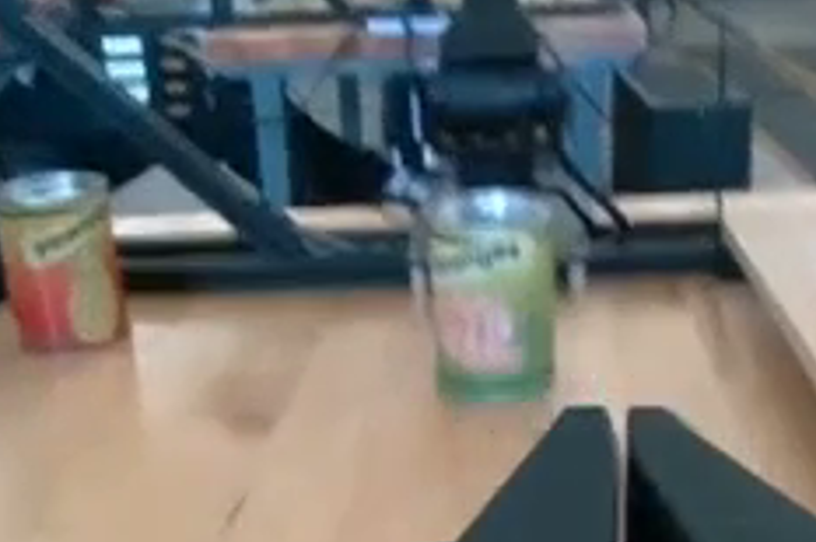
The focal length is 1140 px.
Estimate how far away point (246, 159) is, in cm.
212.0
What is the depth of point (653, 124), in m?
2.681
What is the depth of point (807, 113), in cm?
488.2
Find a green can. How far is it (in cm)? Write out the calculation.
Pixel: (495, 243)
Opposite edges: (492, 190), (492, 400)
Size in the image = 400 - 190 = 210 px
True size ≈ 11.3 cm
Depth = focal length * true size / size in the image = 1140 * 11.3 / 210 = 61.3 cm
